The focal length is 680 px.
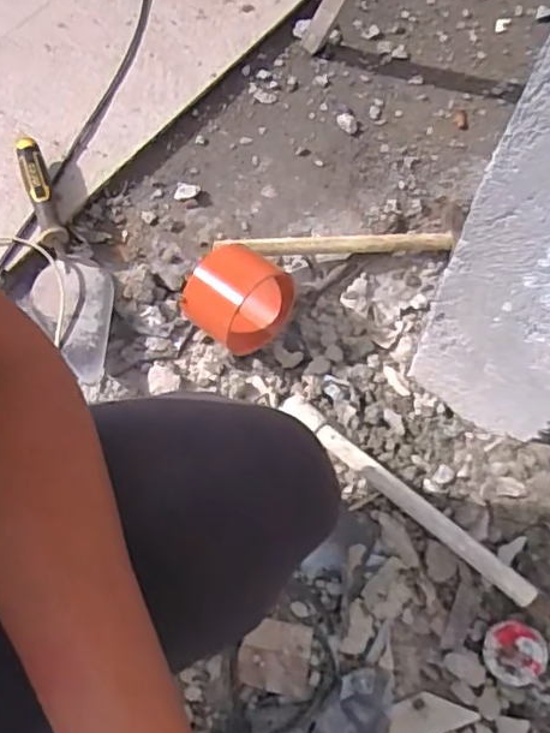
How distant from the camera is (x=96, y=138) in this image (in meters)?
0.869

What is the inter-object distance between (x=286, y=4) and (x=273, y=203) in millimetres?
344

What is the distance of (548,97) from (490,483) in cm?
43.8

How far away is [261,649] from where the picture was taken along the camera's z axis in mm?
687

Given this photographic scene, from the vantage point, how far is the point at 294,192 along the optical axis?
0.878 m

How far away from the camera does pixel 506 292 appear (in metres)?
0.520

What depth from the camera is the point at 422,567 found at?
69.4 cm

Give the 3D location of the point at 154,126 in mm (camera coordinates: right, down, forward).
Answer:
(-164, -326, 888)

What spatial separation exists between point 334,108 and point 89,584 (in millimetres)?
750

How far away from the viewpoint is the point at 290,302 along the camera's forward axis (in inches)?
29.86

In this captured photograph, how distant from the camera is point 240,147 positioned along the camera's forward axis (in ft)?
2.951

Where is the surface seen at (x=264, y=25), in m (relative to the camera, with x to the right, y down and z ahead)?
(-0.014, -0.502, 0.956)

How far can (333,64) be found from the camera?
95.0cm

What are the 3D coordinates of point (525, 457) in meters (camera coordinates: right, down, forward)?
(0.243, 0.085, 0.689)

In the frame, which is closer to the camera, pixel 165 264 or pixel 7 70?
pixel 165 264

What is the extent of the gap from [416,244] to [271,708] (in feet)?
1.748

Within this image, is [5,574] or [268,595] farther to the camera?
[268,595]

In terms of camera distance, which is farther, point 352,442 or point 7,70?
point 7,70

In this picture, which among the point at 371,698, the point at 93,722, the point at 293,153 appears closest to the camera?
the point at 93,722

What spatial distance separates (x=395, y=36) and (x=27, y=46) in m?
0.550

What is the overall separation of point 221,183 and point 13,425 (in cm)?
57.4

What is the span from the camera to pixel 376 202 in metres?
0.880

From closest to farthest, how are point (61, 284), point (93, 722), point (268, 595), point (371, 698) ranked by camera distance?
point (93, 722)
point (268, 595)
point (371, 698)
point (61, 284)
